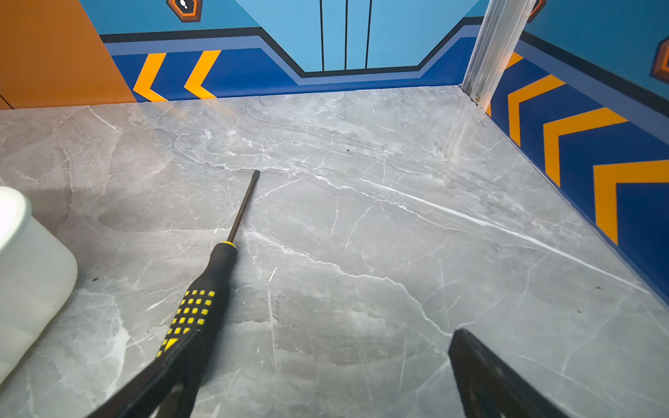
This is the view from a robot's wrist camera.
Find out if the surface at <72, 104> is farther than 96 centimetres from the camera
no
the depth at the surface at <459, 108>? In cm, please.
about 35.2 centimetres
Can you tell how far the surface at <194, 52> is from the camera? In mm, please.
about 360 millimetres
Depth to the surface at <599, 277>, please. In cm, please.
about 18.7 centimetres
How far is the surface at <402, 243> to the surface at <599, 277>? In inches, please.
about 5.8 inches
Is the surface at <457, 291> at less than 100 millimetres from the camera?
no
